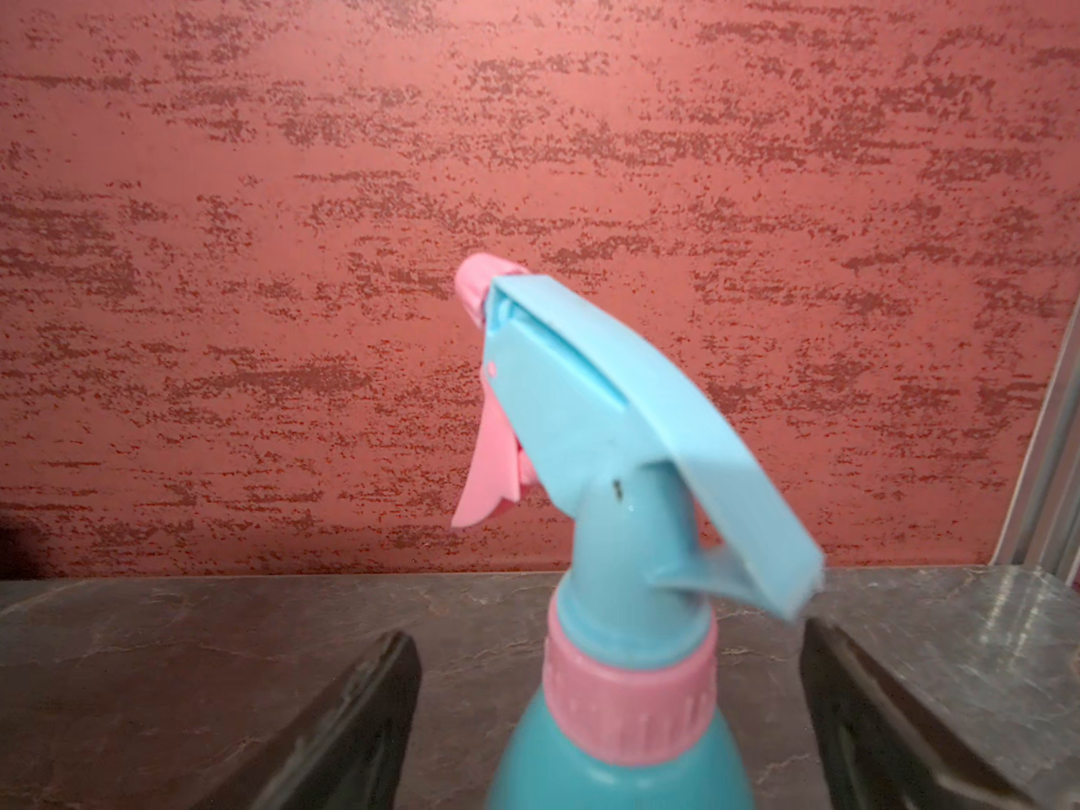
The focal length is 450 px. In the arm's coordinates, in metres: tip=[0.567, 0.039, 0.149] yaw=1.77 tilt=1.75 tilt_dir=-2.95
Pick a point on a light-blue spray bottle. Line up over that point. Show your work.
Light-blue spray bottle: at (597, 435)
Spot straight below the gripper: (607, 655)
Offset right in the image ≈ -0.002 m
Offset up in the image ≈ -0.010 m, ignoring height (the point only appears above the landing spot because of the viewpoint)
Image right, in the arm's axes = (cos(yaw), sin(yaw)) = (cos(1.77), sin(1.77)) = (-0.198, 0.980)
Image up, in the arm's axes = (-sin(yaw), cos(yaw)) = (-0.980, -0.198)
Move = offset right * image right + offset up * image up = -0.002 * (-0.198, 0.980) + (-0.010) * (-0.980, -0.198) = (0.010, 0.000) m
Goal = tip + move = (0.567, 0.039) + (0.010, 0.000) = (0.577, 0.039) m
Distance to move = sqrt(0.010^2 + 0.000^2) = 0.010 m
Lined up already (within 0.02 m)? 0.010 < 0.02, so yes
